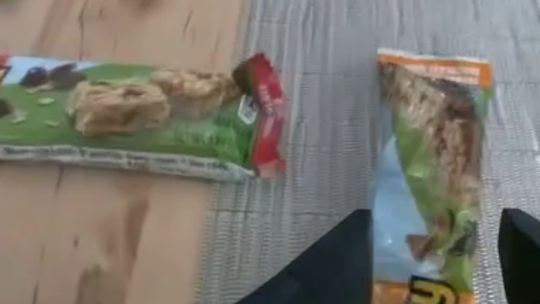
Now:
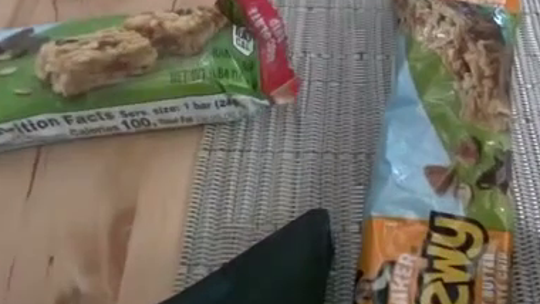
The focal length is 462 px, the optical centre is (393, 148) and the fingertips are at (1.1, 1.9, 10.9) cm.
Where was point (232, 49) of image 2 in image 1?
[235, 118]
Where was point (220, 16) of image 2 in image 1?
[234, 86]
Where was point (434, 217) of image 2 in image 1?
[414, 280]
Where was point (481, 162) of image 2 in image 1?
[453, 232]
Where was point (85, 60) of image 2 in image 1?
[110, 104]
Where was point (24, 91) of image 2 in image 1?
[53, 123]
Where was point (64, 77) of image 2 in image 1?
[88, 117]
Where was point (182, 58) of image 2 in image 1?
[190, 120]
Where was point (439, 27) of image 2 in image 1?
[421, 106]
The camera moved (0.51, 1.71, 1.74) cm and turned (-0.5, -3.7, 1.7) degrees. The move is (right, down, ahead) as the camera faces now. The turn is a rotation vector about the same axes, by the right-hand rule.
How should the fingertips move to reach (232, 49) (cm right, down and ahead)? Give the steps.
Match in image 1: (235, 118)
Lens distortion: small
Corrected for the turn = (235, 118) rotated by (0.5, 3.7, -1.7) degrees = (267, 119)
Disparity in y = 119 − 49 = 70 px
Pixels from centre = 119 − 148 = -29 px
Depth = (focal length × move down − pixels from centre × move ahead) ÷ disparity = (462 × 1.71 − (-29) × 1.74) ÷ 70 = (790.02 − (-50.46)) ÷ 70 = 840.48 ÷ 70 = 12.0 cm
Right of the camera = (x − centre x) × depth ÷ focal length = (232 − 393) × 12.0 ÷ 462 = -4.2 cm
Down from the camera = (y − centre y) × depth ÷ focal length = (49 − 148) × 12.0 ÷ 462 = -2.6 cm
From the fingertips = (right, down, depth) − fingertips = (-4.2, -2.6, 12.0) − (1.1, 1.9, 10.9) = (-5.3, -4.5, 1.1) cm
If I closed now, would that point be between the fingertips? no
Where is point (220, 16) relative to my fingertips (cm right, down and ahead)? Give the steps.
Match in image 1: (234, 86)
Lens distortion: small
Corrected for the turn = (234, 86) rotated by (0.5, 3.7, -1.7) degrees = (265, 87)
Disparity in y = 87 − 16 = 71 px
Pixels from centre = 87 − 148 = -61 px
Depth = (focal length × move down − pixels from centre × move ahead) ÷ disparity = (462 × 1.71 − (-61) × 1.74) ÷ 71 = (790.02 − (-106.14)) ÷ 71 = 896.16 ÷ 71 = 12.6 cm
Right of the camera = (x − centre x) × depth ÷ focal length = (220 − 393) × 12.6 ÷ 462 = -4.7 cm
Down from the camera = (y − centre y) × depth ÷ focal length = (16 − 148) × 12.6 ÷ 462 = -3.6 cm
From the fingertips = (right, down, depth) − fingertips = (-4.7, -3.6, 12.6) − (1.1, 1.9, 10.9) = (-5.8, -5.5, 1.7) cm
If I closed now, would that point be between the fingertips? no
